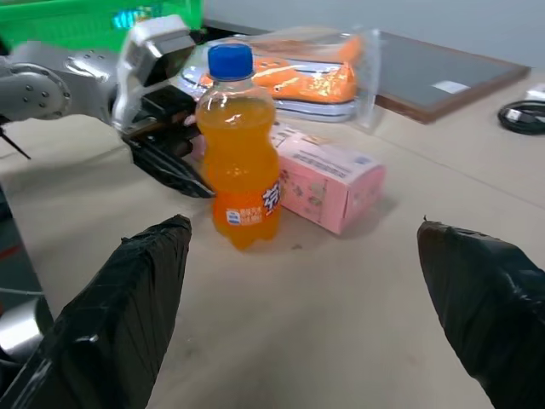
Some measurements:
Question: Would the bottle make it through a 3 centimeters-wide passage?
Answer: no

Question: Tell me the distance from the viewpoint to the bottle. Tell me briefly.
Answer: Close to 22.2 centimeters.

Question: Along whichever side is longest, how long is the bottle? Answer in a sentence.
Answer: It's about 15.0 centimeters long.

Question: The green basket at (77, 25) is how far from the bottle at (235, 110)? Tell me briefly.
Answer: Best guess: 52.6 centimeters.

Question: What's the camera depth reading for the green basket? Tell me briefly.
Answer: Roughly 57.0 centimeters.

